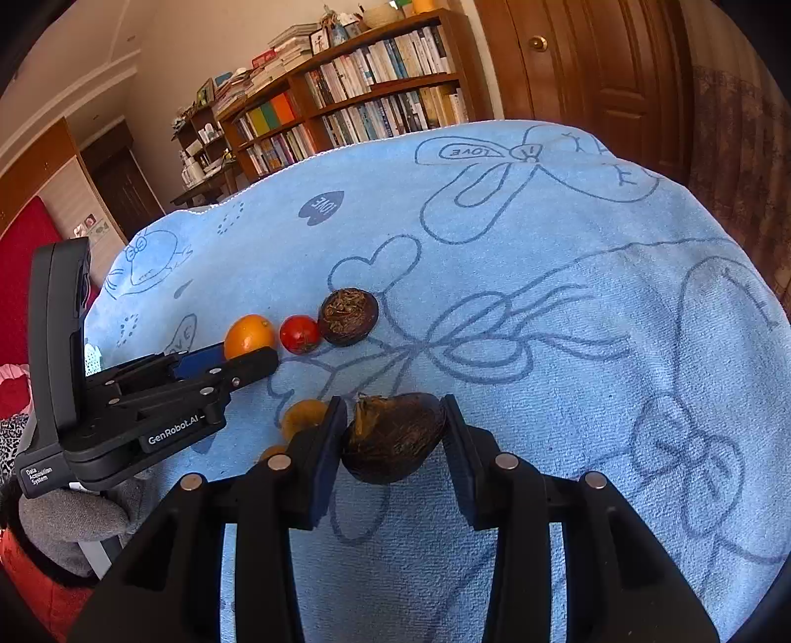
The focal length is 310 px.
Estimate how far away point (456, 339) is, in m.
0.17
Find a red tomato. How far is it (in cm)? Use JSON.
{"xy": [300, 336], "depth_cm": 18.5}
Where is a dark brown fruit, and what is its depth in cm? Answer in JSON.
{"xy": [391, 434], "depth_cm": 9.3}
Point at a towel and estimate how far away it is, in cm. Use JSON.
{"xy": [548, 282], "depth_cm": 17.3}
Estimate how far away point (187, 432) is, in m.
0.10
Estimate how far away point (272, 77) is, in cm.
106.7
